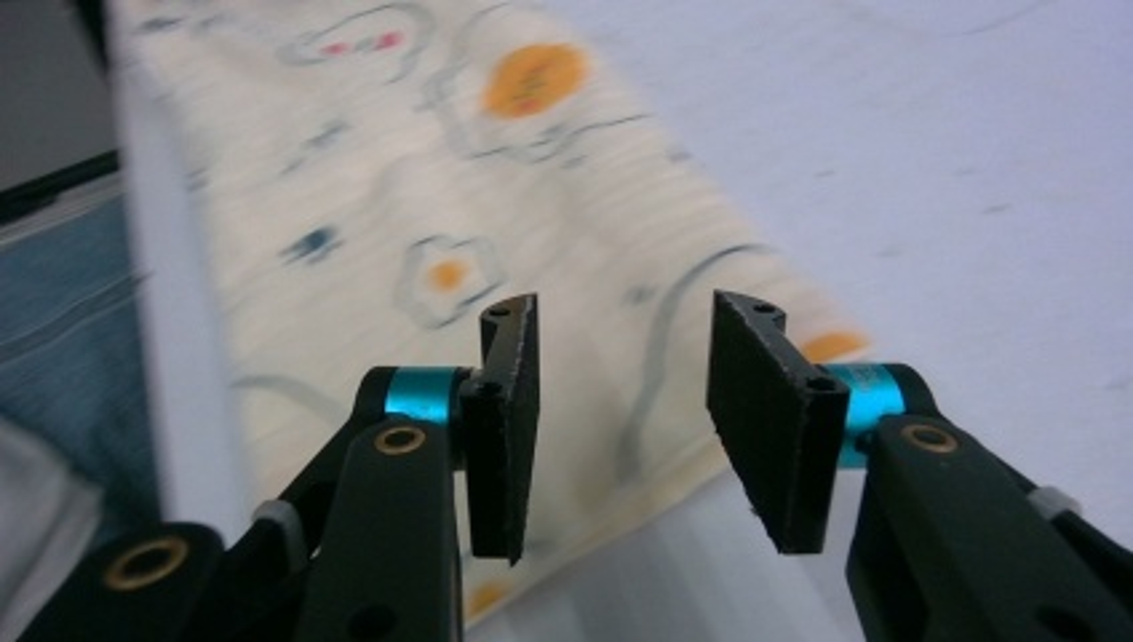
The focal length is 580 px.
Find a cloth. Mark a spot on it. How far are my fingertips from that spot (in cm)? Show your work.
Where the fingertips would meet: at (611, 354), depth ≈ 11.2 cm
Cloth: at (439, 172), depth ≈ 19.1 cm
Ahead = object depth - fingertip depth = 19.1 - 11.2 = 7.9 cm
Right of the fingertips ≈ -5.0 cm
Down from the fingertips ≈ -5.5 cm
Straight-line distance = sqrt(ahead^2 + right^2 + down^2) = sqrt(7.9^2 + (-5.0)^2 + (-5.5)^2) = 10.8 cm
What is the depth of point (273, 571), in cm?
6.2
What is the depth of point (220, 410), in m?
0.154
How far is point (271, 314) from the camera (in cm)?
16.9
